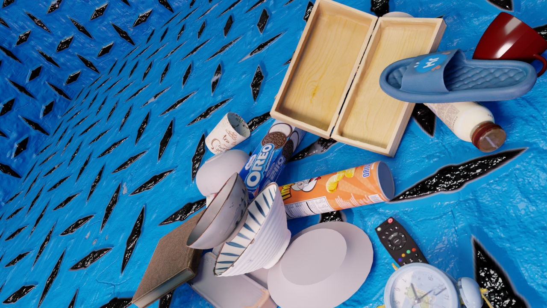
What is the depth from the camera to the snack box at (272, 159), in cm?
80.1
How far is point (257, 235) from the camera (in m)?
0.61
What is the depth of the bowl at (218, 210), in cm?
66.1
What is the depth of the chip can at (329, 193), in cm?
66.5
